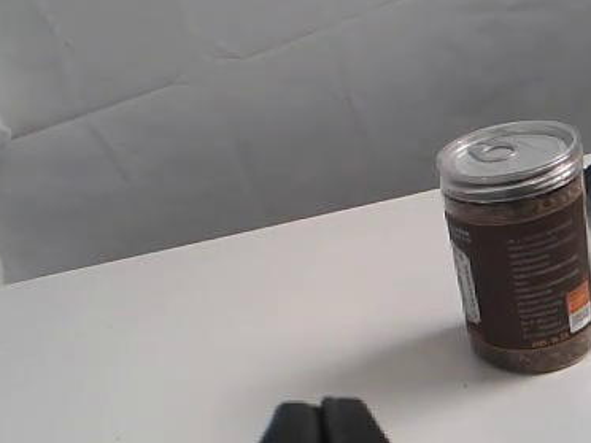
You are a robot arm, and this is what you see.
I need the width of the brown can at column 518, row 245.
6.6cm
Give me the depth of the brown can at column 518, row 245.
Roughly 37.8cm.
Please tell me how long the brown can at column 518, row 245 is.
My estimate is 13.1cm.
